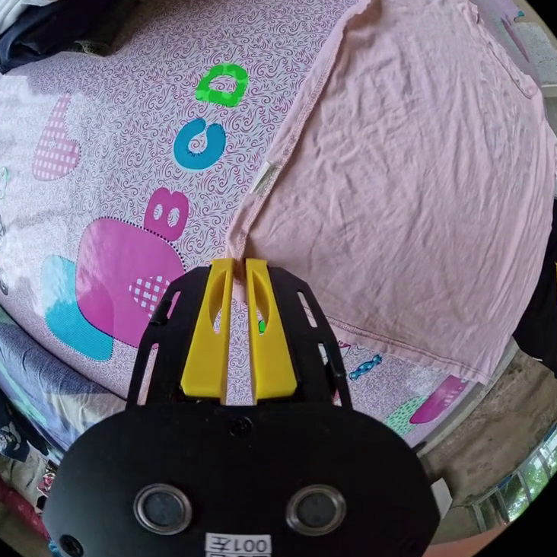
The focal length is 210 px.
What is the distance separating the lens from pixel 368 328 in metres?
0.201

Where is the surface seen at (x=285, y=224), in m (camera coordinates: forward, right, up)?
(0.161, 0.006, 0.041)

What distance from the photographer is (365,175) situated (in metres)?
0.153

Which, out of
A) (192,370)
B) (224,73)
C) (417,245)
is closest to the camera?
(192,370)

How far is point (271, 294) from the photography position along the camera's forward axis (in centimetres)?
9.9

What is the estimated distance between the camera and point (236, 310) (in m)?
0.185

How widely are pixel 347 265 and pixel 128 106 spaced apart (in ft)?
0.751

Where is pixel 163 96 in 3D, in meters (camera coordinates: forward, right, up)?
(0.109, -0.085, 0.141)

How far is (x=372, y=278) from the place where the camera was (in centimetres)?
18.3

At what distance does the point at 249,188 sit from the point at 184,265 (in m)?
0.080

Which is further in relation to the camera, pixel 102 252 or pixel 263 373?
pixel 102 252

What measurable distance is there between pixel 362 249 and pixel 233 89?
0.164m

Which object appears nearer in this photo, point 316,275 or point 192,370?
point 192,370

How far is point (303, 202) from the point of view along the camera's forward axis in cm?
15.6

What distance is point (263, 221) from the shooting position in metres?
0.159

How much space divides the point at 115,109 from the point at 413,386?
458mm

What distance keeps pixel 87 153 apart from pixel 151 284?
0.134 metres

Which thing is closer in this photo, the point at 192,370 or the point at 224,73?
the point at 192,370

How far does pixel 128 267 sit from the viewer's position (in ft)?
0.508

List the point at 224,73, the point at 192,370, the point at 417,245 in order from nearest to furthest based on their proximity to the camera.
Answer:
1. the point at 192,370
2. the point at 224,73
3. the point at 417,245

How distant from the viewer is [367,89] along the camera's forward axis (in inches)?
4.76

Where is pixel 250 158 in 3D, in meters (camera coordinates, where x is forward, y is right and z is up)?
(0.138, -0.018, 0.087)

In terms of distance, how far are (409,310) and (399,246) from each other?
0.233ft
